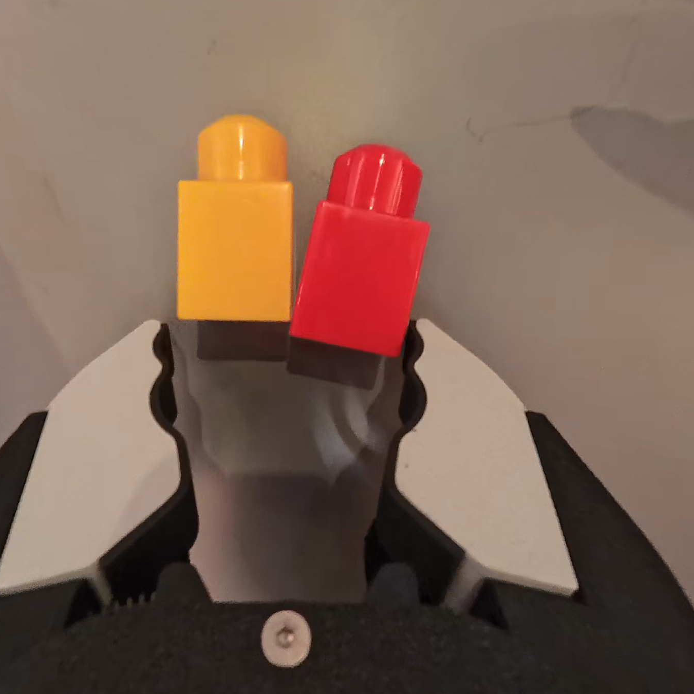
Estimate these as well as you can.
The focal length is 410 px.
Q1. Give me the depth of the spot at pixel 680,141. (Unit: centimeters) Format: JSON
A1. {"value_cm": 15.6}

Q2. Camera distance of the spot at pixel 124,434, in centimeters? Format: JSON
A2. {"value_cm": 7.7}

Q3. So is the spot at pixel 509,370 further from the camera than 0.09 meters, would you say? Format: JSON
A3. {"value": true}

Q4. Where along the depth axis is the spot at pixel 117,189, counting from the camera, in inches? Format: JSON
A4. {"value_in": 5.3}

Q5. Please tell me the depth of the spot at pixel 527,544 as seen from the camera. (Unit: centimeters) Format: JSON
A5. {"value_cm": 6.7}

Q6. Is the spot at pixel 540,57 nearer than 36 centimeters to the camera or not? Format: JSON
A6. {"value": true}

